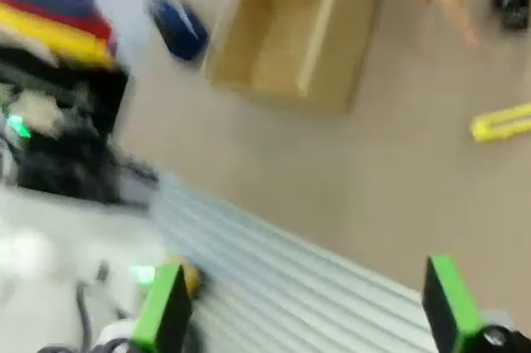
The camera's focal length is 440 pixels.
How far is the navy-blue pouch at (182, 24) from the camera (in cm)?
91.1
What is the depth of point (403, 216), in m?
0.51
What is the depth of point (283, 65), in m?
0.72
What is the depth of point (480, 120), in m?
0.47
